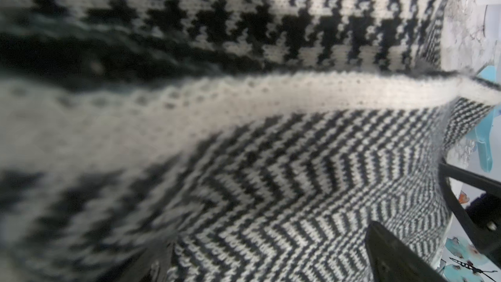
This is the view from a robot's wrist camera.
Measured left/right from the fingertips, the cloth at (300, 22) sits 1.6cm right.
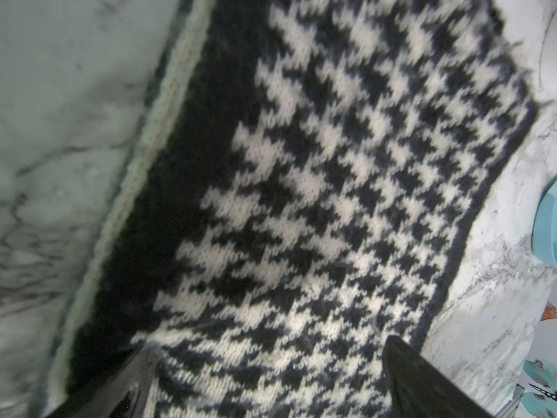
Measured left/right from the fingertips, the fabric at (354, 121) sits 4.3cm right.
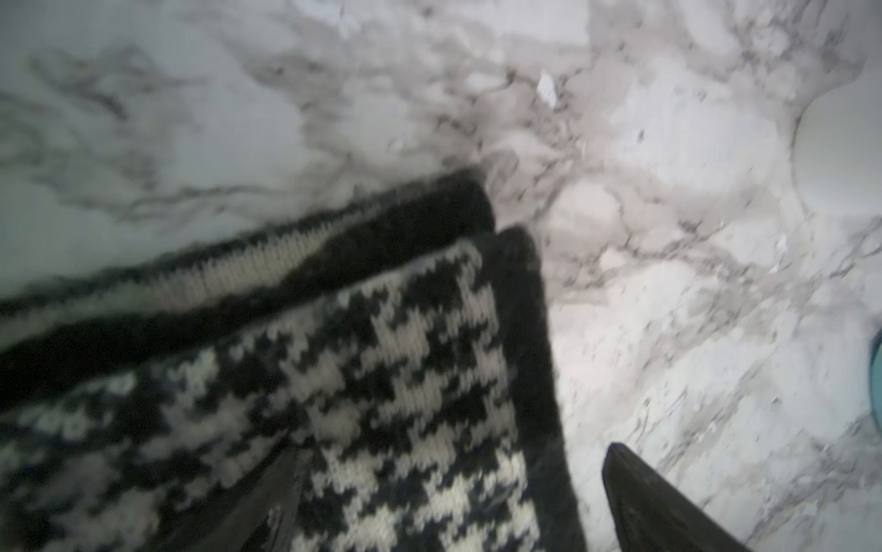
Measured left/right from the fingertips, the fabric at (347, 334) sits 3.1cm left.
